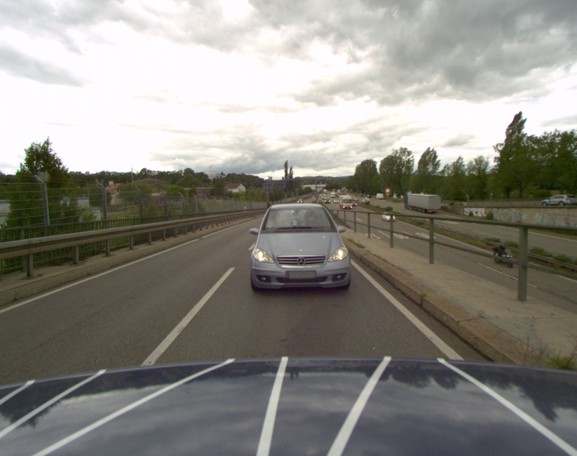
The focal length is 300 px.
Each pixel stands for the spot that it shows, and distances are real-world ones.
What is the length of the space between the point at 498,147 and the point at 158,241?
225 feet

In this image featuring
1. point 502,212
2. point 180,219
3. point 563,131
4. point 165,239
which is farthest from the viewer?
point 563,131

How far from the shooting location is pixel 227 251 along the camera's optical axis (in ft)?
37.3

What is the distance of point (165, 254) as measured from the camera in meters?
10.8

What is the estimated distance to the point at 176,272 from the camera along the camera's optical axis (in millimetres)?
7924

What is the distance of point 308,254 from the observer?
16.9 ft

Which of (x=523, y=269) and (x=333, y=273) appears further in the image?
(x=333, y=273)

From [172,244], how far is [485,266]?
1106cm

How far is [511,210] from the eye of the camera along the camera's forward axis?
48.4 m

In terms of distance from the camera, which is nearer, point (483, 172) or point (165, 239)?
point (165, 239)

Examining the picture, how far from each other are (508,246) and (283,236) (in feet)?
98.0

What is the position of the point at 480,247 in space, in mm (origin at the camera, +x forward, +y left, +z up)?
(31344, -19387, -1844)

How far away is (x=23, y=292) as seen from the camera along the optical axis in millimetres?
5778

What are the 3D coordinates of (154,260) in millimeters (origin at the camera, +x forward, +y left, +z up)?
(9840, 4345, -1007)

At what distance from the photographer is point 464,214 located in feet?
198

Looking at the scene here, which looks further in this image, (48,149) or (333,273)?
(48,149)

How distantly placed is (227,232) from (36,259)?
13.2 meters

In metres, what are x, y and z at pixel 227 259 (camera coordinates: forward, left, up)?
(9.50, 1.93, -0.96)

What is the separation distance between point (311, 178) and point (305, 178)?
1.37 metres

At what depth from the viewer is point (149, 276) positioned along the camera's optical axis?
7.48 metres

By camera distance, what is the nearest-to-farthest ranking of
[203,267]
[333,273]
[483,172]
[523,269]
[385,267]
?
[523,269], [333,273], [385,267], [203,267], [483,172]

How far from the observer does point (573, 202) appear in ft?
133

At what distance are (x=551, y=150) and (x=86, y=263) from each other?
62820 millimetres
